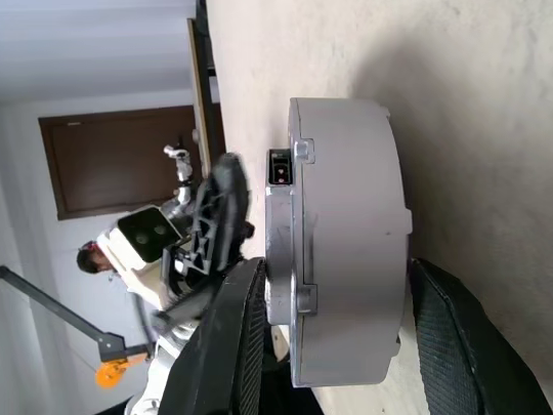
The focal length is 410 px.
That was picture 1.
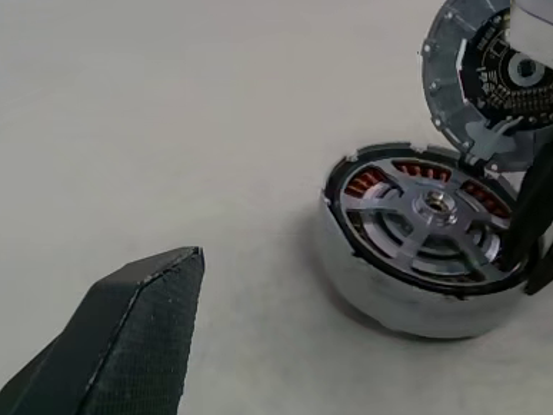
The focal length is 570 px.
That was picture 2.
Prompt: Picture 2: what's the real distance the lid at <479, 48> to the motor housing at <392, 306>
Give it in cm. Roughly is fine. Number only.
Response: 9

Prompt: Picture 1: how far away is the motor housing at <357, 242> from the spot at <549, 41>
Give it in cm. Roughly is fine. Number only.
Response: 5

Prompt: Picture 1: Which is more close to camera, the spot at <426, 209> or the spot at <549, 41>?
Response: spot at <549, 41>

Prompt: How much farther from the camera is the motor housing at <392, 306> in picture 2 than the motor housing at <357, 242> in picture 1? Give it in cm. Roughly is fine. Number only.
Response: 10

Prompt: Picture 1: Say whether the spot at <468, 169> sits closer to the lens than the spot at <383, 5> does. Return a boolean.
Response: True

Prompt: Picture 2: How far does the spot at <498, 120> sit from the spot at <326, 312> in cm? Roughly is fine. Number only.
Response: 9

